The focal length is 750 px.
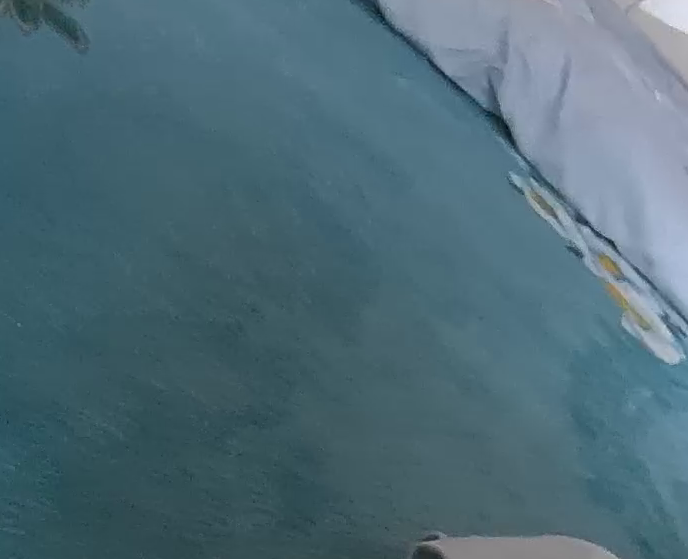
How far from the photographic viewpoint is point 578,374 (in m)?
0.340

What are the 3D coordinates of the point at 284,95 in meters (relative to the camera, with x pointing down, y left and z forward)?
(-0.080, 0.028, 0.319)

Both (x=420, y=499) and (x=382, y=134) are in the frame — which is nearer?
(x=420, y=499)

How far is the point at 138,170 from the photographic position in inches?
8.68

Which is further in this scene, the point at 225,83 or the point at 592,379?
the point at 592,379

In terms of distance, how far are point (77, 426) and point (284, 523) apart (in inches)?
2.15

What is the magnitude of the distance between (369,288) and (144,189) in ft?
0.291

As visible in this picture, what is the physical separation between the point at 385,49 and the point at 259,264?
0.257m

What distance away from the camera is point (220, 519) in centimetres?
16.0

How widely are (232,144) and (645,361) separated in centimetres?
28.0

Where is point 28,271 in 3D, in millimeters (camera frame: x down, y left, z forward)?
(-5, 76, 169)

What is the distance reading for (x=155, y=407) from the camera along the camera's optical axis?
0.169 m

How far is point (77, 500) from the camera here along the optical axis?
0.459 ft

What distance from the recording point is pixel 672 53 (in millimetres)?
1767

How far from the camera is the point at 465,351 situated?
281mm

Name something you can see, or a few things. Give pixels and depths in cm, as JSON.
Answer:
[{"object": "pale blue quilt", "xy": [640, 158], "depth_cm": 49.3}]

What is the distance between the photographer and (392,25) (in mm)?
477

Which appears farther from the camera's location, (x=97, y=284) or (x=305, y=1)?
(x=305, y=1)
